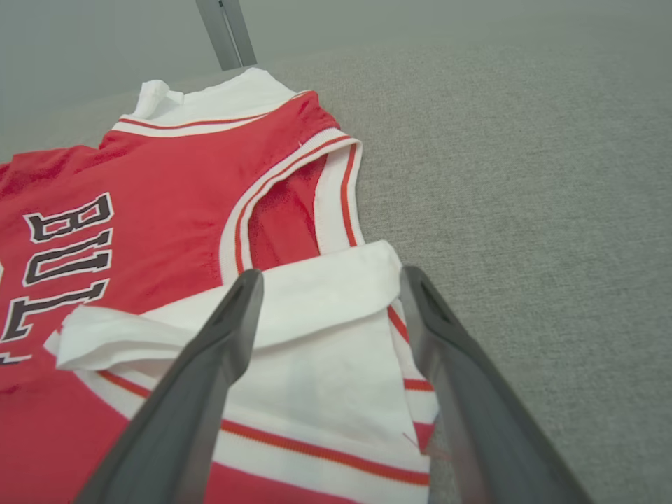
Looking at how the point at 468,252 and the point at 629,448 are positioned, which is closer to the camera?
the point at 629,448

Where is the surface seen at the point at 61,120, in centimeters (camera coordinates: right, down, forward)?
(-29.9, -14.4, 35.1)

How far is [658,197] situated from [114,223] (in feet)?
0.93

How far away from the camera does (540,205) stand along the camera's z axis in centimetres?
17.1

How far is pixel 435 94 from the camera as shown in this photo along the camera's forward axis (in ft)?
0.82

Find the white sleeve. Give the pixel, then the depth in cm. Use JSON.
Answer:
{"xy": [320, 337], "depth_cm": 13.3}

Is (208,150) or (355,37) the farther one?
(355,37)

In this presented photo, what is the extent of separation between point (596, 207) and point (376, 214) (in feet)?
0.34

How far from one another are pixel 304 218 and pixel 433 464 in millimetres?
120

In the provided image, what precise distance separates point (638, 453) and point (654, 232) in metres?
0.10

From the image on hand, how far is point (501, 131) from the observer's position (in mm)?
211

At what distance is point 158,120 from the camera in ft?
0.89

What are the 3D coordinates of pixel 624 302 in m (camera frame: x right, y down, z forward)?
(0.113, 0.020, 0.138)

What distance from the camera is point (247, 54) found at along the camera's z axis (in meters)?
0.67

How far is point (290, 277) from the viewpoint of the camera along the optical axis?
14.6 cm

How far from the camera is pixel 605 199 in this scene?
0.17 metres

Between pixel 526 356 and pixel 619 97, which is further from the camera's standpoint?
pixel 619 97

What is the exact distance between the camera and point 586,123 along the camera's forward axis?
20.8 centimetres
